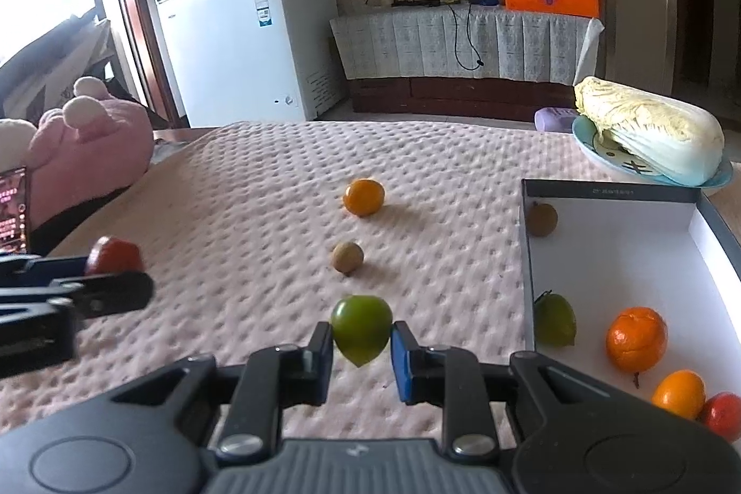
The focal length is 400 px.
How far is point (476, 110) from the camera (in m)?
1.670
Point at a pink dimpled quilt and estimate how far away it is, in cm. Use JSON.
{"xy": [257, 205], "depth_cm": 40.6}
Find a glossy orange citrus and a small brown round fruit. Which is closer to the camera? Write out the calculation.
Glossy orange citrus: pixel (364, 197), depth: about 35.3 cm
Small brown round fruit: pixel (348, 256), depth: about 29.6 cm
Comparison: 29.6 < 35.3
Closer: small brown round fruit
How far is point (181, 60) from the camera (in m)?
1.872
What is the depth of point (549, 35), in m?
1.325
